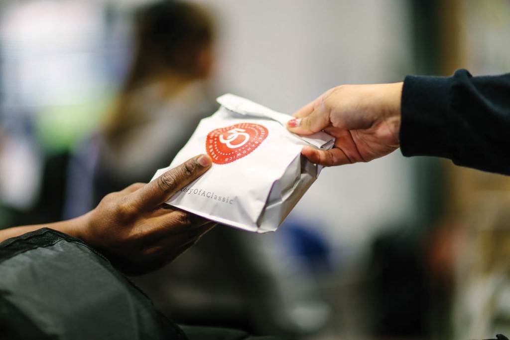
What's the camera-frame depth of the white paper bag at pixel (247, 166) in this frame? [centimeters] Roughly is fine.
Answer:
66 cm
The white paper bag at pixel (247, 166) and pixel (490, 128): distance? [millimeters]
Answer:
228 mm
